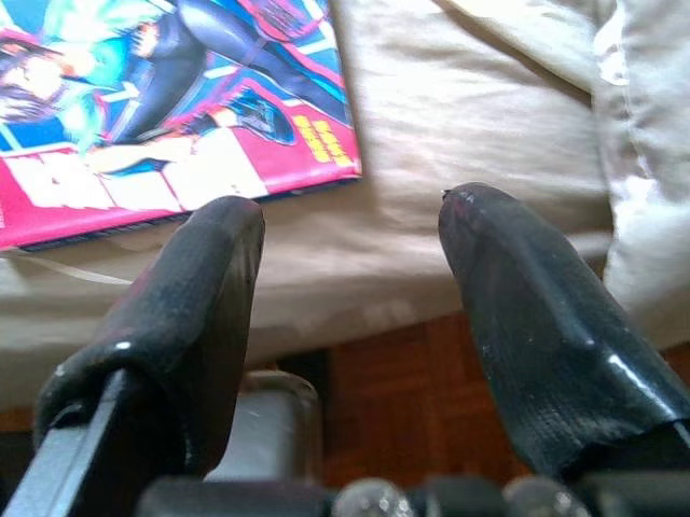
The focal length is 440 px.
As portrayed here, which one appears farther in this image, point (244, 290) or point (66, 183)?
point (66, 183)

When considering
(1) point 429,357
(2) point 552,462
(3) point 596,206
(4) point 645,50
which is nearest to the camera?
(2) point 552,462

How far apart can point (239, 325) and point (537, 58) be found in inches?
8.84

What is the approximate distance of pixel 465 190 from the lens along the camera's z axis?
0.092 m

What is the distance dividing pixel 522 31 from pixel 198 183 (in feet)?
0.624

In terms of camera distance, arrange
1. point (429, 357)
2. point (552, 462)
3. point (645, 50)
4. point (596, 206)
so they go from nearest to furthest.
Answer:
1. point (552, 462)
2. point (645, 50)
3. point (596, 206)
4. point (429, 357)

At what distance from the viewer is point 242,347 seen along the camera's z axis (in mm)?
78

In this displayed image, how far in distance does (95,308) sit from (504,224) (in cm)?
25.4

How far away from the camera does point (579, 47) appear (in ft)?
0.663

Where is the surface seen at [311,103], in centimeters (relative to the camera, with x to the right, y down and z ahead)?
(-1.6, -8.1, 23.0)

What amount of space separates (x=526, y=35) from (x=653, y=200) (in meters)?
0.108

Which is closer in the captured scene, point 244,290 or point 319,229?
point 244,290

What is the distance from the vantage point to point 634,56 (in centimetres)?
18.0

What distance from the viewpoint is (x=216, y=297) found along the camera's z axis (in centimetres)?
6.1

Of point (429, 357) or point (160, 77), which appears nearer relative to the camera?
point (160, 77)

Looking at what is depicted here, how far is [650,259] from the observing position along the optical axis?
20.0 centimetres

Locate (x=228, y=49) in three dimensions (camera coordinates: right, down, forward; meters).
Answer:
(-0.061, -0.112, 0.231)

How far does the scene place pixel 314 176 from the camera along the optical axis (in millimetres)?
230

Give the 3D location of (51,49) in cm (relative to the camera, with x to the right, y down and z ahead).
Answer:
(-16.1, -11.5, 23.7)

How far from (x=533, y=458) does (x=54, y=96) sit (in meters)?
0.282

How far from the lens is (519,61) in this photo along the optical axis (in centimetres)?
22.8

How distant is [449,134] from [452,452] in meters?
0.759

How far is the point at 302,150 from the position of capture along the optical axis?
0.756 feet
